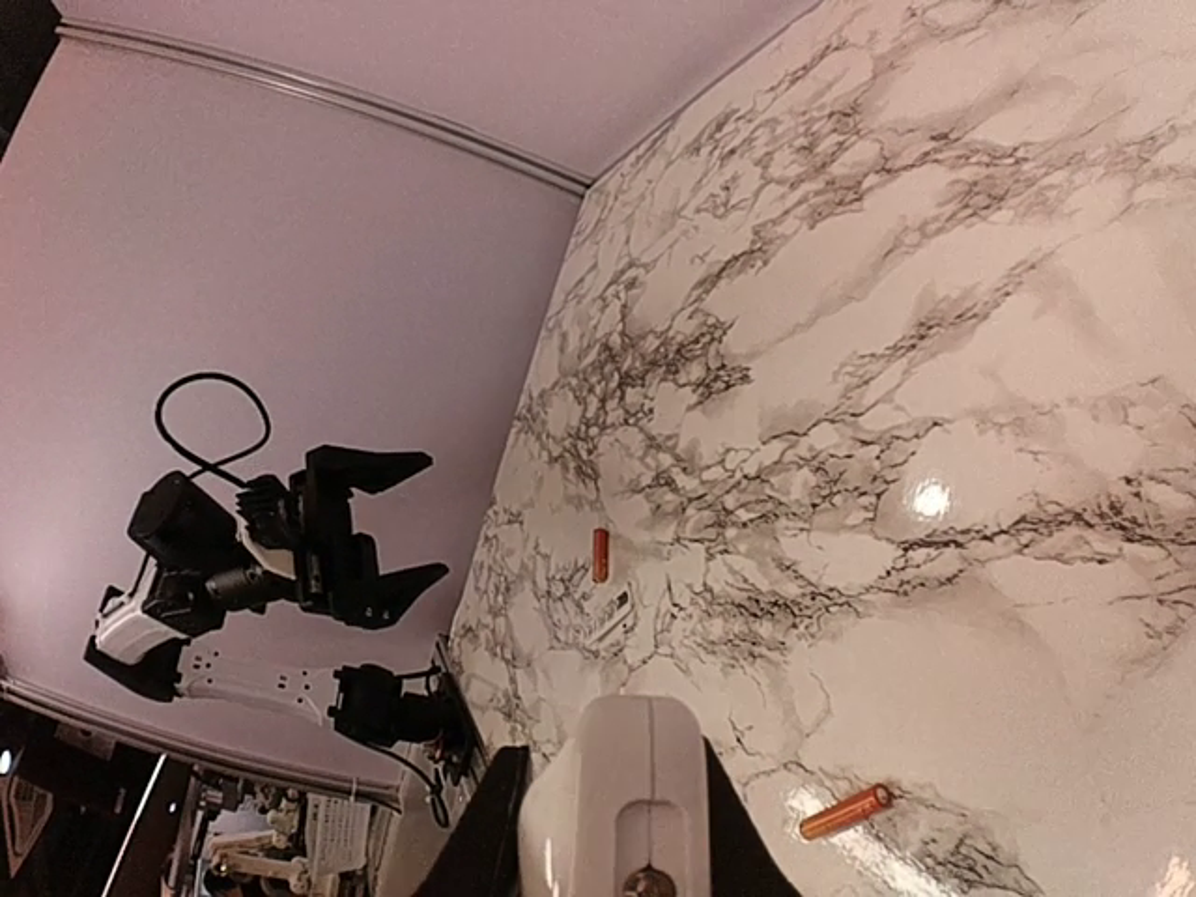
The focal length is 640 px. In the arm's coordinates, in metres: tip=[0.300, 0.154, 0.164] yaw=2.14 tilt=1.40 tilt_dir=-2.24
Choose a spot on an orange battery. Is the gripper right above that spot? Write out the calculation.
Orange battery: pixel (869, 802)
Going straight down, the gripper lands at: (1042, 763)
Gap right in the picture ≈ -0.068 m
Gap up in the picture ≈ 0.008 m (measured parallel to the ground, though from here the point appears below the landing spot)
Picture right, in the arm's axes = (cos(yaw), sin(yaw)) = (cos(2.14), sin(2.14)) = (-0.539, 0.842)
Picture up, in the arm's axes = (-sin(yaw), cos(yaw)) = (-0.842, -0.539)
Move = gap right * picture right + gap up * picture up = -0.068 * (-0.539, 0.842) + 0.008 * (-0.842, -0.539) = (0.030, -0.062) m
Target = tip + move = (0.300, 0.154) + (0.030, -0.062) = (0.330, 0.092) m
Length of the move = sqrt(0.030^2 + (-0.062)^2) = 0.069 m
Lined up (within 0.02 m)? 0.069 >= 0.02, so no
